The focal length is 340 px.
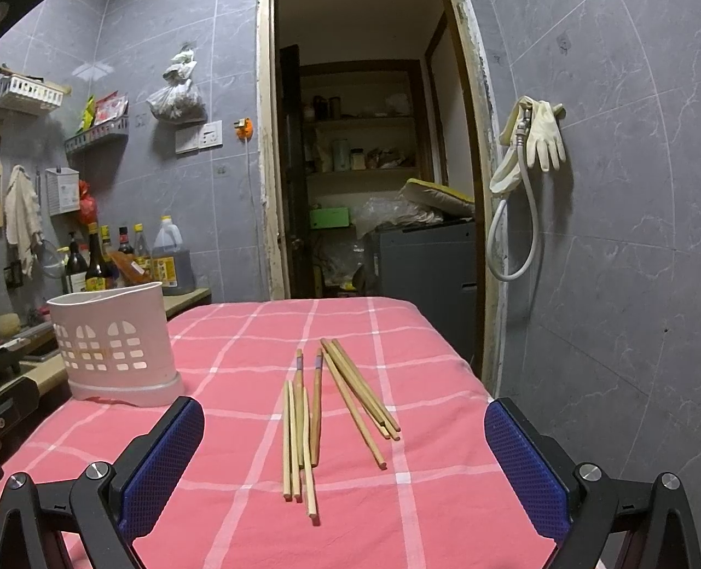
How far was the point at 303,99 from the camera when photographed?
2.153m

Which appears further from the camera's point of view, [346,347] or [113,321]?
[346,347]

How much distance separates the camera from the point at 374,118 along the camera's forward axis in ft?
7.027

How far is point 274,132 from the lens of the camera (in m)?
0.998

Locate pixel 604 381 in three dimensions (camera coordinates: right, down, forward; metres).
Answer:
(0.616, 0.223, 0.617)

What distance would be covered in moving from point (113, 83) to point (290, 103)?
3.259 ft

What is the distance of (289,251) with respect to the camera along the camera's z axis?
1.150 meters

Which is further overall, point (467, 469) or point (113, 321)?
point (113, 321)

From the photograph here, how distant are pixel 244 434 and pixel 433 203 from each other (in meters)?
1.361

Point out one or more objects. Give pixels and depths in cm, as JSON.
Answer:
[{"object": "utensil holder", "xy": [114, 341], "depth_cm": 29.4}, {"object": "chopsticks", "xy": [317, 418], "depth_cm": 28.3}]

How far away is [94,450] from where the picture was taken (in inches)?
8.26

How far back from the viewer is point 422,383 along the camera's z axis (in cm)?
34.2

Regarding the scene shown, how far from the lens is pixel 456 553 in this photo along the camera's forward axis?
0.427 feet

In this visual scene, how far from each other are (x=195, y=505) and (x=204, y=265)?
96.1 centimetres

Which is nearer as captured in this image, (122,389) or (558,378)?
(122,389)

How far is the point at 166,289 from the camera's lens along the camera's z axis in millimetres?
949

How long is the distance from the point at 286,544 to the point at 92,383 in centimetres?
31.6

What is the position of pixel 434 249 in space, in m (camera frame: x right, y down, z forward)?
(0.358, -0.153, 1.409)
